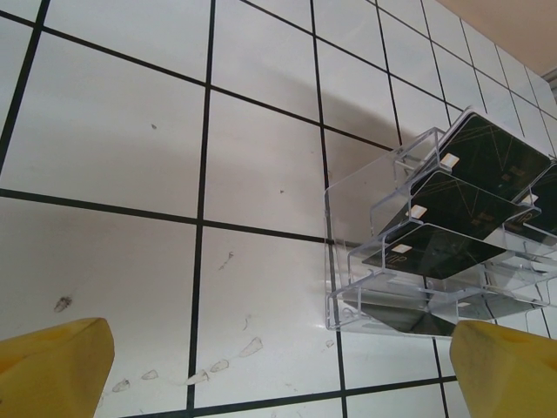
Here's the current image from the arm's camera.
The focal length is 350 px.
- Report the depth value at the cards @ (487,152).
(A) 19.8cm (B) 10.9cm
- (A)
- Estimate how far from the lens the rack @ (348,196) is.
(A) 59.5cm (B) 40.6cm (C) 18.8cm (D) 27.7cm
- (D)
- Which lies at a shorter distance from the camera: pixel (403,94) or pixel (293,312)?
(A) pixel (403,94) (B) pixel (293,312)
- (B)
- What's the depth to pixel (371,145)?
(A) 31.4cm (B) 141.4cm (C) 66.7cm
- (A)
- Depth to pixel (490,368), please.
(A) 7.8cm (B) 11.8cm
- (A)
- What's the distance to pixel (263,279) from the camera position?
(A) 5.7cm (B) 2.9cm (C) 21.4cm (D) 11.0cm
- (C)
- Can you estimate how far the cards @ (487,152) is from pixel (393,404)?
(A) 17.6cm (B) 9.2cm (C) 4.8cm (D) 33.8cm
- (A)
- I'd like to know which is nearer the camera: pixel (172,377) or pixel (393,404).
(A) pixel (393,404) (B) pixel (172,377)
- (B)
